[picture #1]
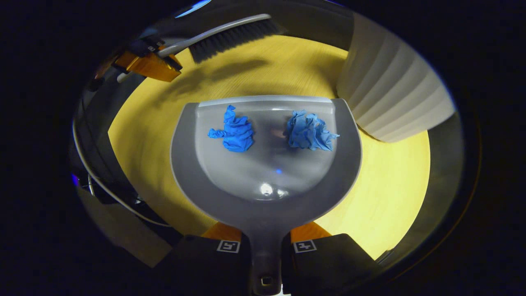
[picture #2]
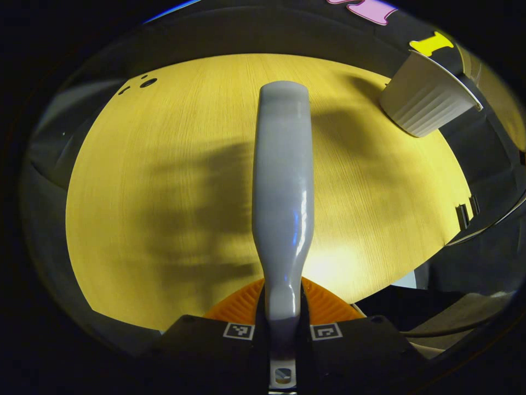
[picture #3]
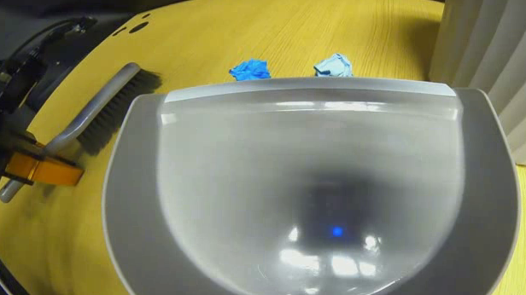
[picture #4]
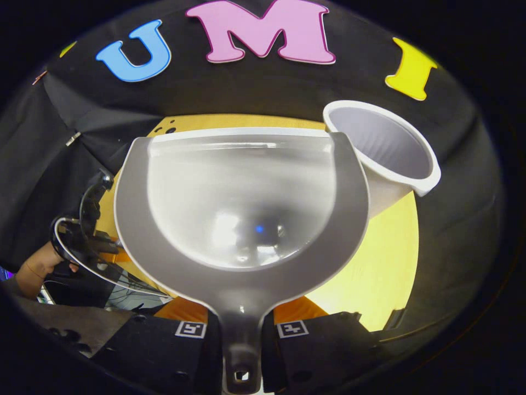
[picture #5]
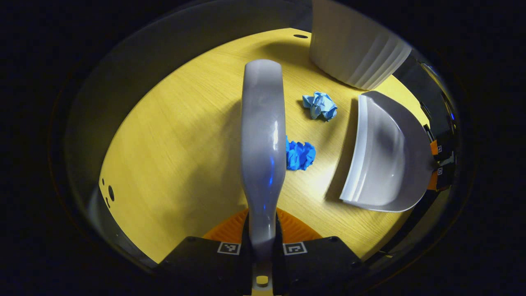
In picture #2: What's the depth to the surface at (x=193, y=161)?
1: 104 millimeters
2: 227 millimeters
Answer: 2: 227 millimeters
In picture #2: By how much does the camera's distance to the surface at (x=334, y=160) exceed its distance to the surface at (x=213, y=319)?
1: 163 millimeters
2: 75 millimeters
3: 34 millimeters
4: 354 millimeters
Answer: 1: 163 millimeters
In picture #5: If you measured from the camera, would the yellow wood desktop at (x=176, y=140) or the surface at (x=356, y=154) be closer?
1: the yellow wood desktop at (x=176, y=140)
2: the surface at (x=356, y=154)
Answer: 2: the surface at (x=356, y=154)
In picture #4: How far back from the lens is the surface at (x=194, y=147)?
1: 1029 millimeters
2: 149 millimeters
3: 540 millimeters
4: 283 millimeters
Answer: 2: 149 millimeters
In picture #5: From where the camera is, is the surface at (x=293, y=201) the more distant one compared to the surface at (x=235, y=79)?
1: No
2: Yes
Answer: 1: No
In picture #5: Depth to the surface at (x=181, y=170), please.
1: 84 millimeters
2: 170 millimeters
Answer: 2: 170 millimeters
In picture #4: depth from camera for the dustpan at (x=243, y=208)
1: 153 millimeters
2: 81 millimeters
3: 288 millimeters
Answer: 1: 153 millimeters
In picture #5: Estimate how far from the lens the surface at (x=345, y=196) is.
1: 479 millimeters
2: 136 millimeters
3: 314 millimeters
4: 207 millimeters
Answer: 2: 136 millimeters
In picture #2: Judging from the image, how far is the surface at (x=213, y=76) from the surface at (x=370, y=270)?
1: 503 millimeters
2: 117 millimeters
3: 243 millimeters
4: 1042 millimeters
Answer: 1: 503 millimeters
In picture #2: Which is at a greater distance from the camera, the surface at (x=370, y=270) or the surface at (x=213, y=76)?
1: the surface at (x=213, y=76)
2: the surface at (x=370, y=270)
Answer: 1: the surface at (x=213, y=76)
